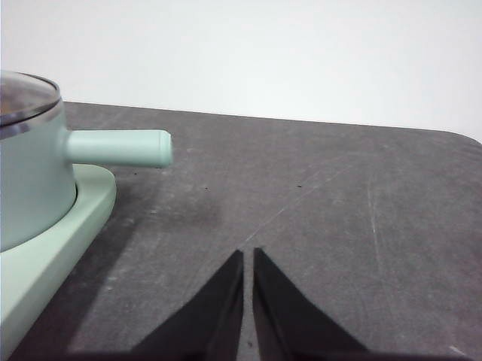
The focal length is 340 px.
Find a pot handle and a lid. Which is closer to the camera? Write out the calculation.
Pot handle: at (136, 148), depth ~ 26.5 cm
Lid: at (24, 101), depth ~ 23.9 cm
Compare the depths: 23.9 < 26.5
Closer: lid
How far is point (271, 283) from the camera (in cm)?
9.4
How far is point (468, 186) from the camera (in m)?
0.504
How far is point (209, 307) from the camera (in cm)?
8.2
